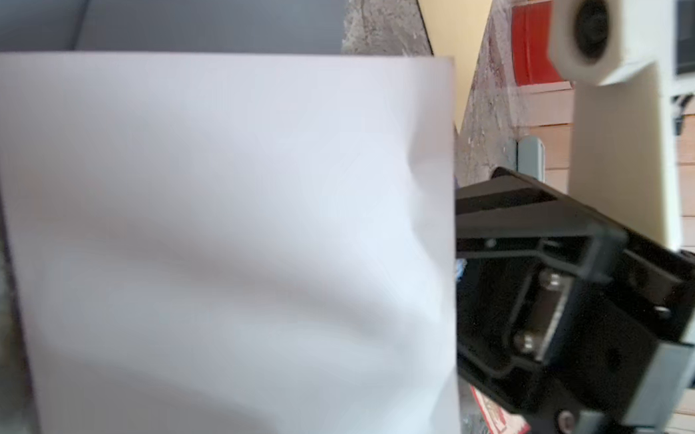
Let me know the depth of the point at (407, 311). 0.114 m
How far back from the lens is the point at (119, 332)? 0.096 m
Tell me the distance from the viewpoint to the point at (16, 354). 0.090 m
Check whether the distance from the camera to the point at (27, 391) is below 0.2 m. yep
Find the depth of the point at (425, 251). 0.114 m
